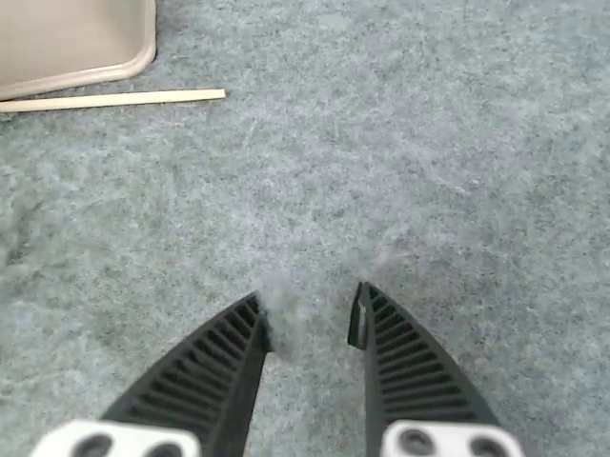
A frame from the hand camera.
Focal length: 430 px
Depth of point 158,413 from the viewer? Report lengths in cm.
around 8.1 cm
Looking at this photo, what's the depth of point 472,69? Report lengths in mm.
around 227 mm
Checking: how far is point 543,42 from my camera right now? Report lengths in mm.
around 232 mm
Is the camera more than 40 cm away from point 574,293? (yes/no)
no
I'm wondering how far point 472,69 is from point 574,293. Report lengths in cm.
around 12.4 cm
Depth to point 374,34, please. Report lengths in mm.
around 243 mm
